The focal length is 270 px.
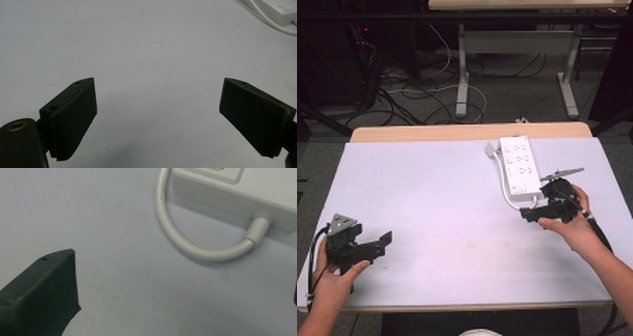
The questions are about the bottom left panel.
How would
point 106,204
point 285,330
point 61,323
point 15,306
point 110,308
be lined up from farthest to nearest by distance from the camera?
1. point 106,204
2. point 110,308
3. point 285,330
4. point 61,323
5. point 15,306

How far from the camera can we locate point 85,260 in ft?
0.599

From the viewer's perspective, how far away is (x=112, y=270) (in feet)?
0.580

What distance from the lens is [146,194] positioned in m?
0.193

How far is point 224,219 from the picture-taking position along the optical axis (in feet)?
0.577

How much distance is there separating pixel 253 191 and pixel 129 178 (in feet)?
0.303

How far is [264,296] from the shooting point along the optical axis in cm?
15.6

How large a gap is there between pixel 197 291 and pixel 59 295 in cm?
9.9

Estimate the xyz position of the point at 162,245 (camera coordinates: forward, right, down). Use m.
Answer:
(0.178, 0.010, -0.005)

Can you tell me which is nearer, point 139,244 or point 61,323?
point 61,323

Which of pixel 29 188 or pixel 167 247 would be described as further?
pixel 29 188

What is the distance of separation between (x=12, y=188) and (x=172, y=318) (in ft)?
0.531

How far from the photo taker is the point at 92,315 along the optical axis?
168 mm

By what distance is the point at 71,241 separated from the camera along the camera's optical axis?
0.189m

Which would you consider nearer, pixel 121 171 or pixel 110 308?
pixel 110 308

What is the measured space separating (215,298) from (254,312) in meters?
0.024

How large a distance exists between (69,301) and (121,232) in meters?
0.101

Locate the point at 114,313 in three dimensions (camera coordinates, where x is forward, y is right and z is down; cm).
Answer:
(16.7, -2.1, 3.8)

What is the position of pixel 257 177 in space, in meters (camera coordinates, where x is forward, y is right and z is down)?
(0.156, 0.066, -0.045)

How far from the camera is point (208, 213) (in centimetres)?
17.9

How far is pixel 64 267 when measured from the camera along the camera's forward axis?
0.086 m

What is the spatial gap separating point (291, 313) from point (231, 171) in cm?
9.2

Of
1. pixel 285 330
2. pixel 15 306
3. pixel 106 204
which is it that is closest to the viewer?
pixel 15 306
